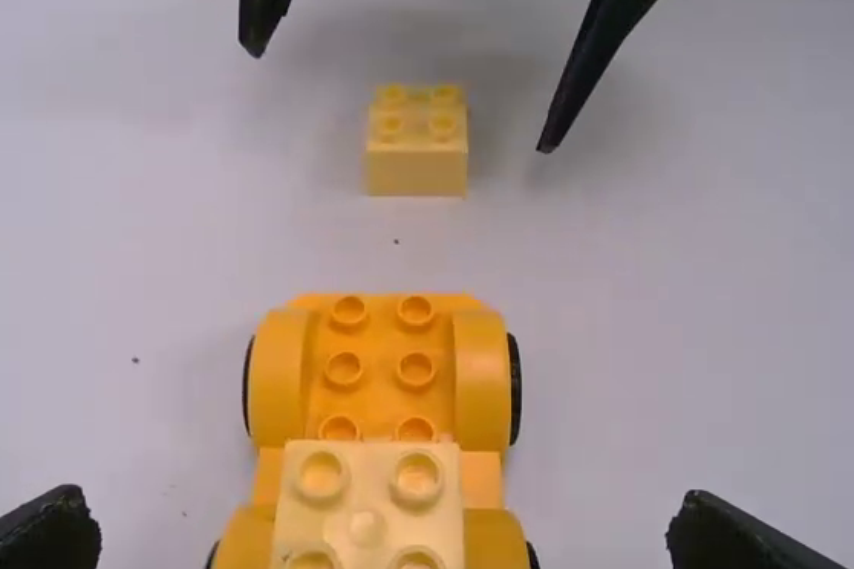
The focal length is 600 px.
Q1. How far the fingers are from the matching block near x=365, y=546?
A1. 0.6 centimetres.

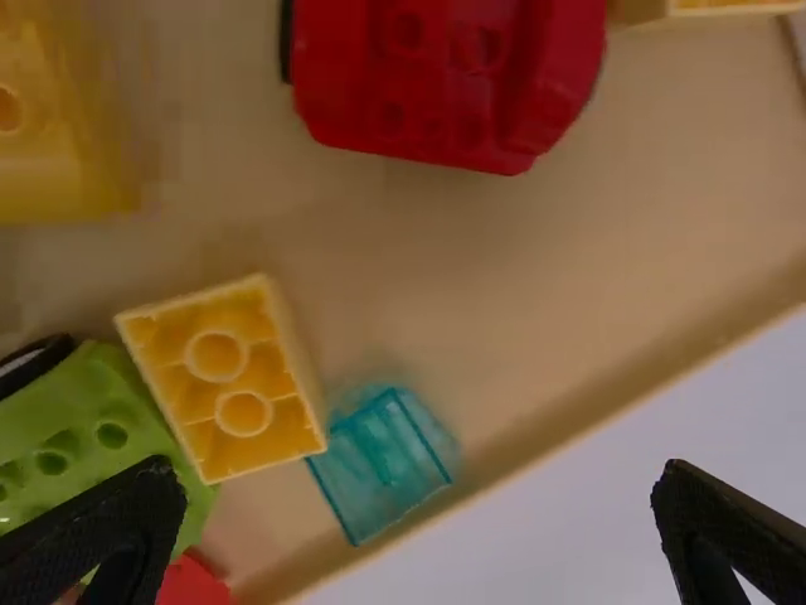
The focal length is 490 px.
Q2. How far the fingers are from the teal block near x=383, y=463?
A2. 4.0 centimetres.

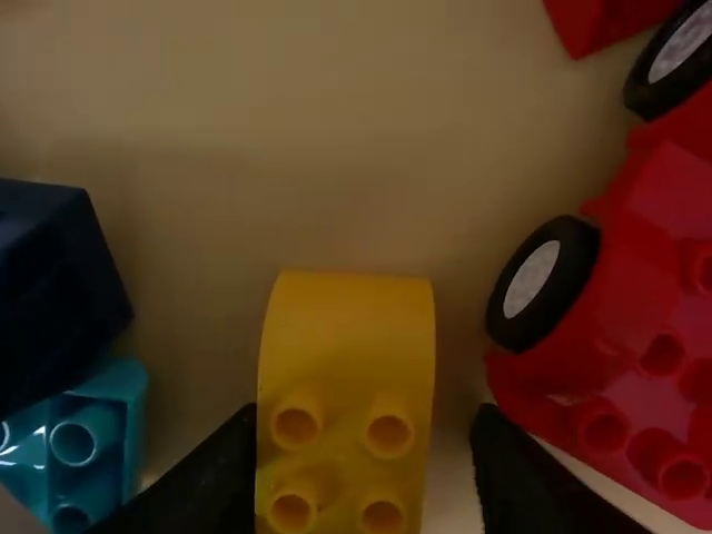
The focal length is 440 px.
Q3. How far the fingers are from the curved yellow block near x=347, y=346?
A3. 2.8 centimetres.

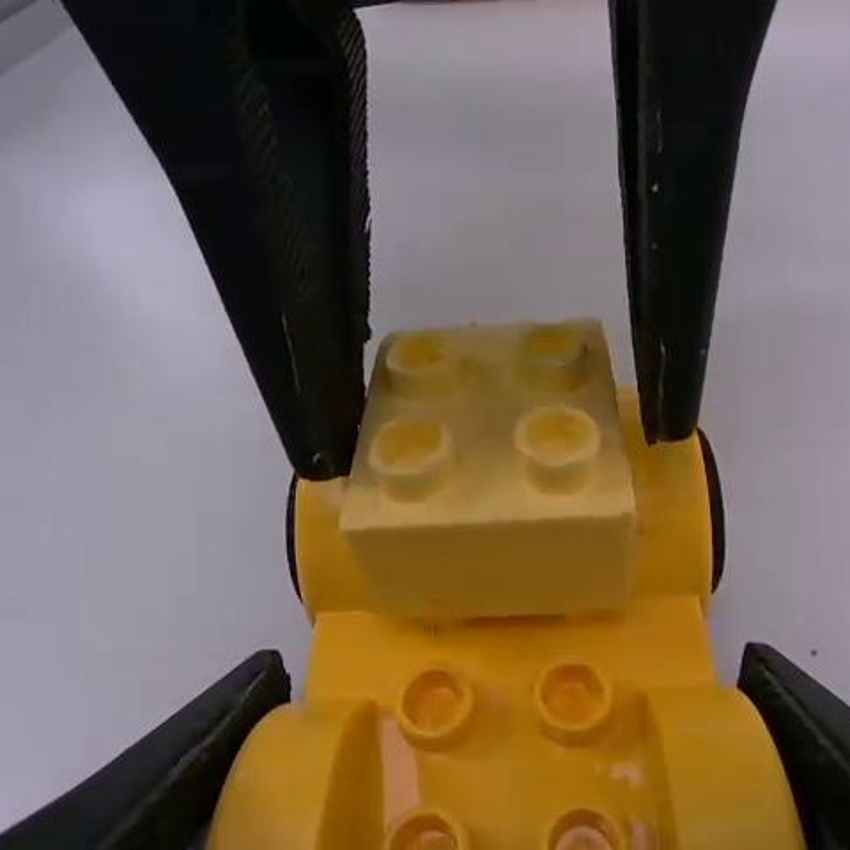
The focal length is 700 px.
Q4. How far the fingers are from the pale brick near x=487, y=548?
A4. 2.7 centimetres.

